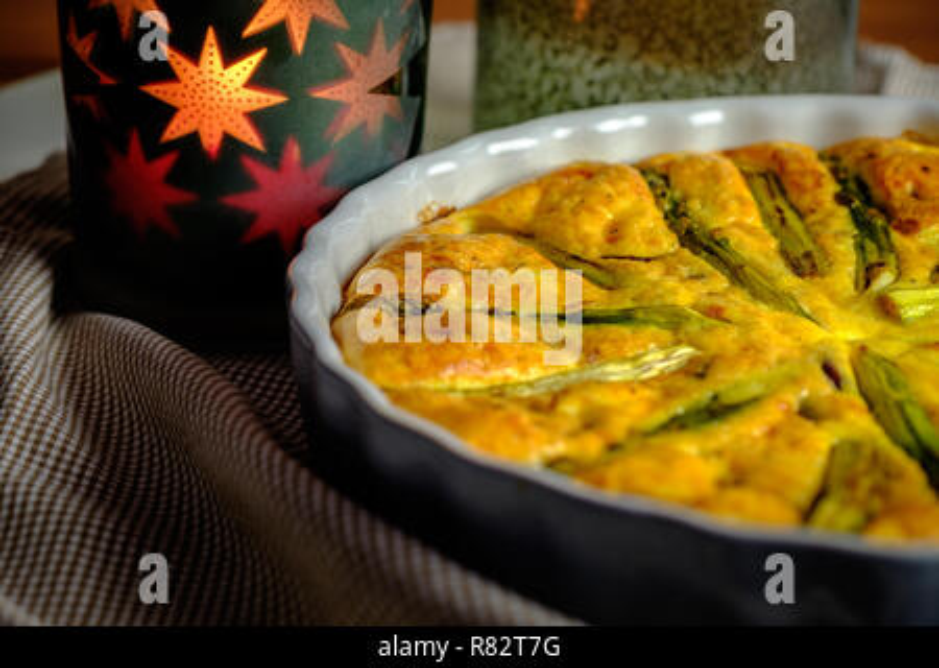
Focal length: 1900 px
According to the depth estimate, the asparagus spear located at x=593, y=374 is 54.3cm from the camera.
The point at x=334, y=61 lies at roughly 58.6cm from the camera.
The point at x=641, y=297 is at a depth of 58.3cm.
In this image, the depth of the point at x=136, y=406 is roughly 59.0cm.
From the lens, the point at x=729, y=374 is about 54.3cm away.
